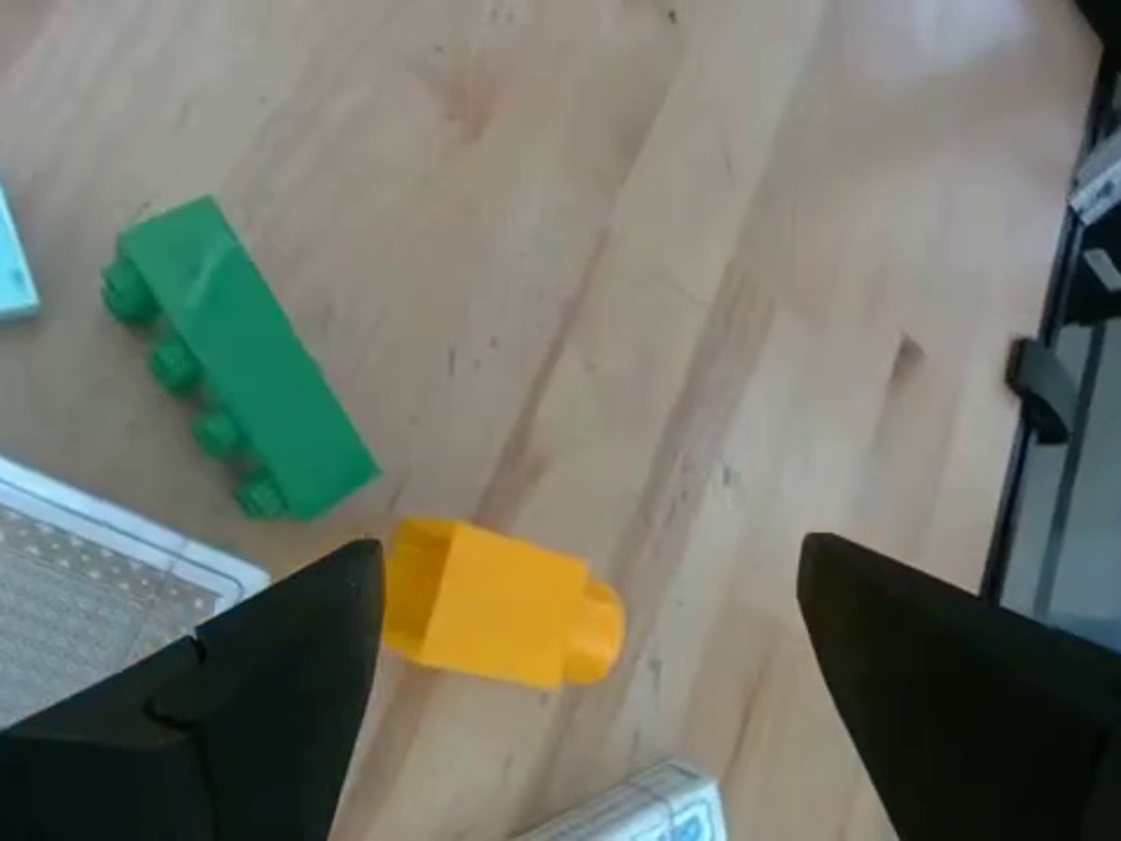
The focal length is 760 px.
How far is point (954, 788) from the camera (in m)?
0.074
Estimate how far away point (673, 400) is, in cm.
24.0
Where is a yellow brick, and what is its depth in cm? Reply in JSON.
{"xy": [496, 606], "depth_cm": 16.9}
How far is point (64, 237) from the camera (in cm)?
15.7
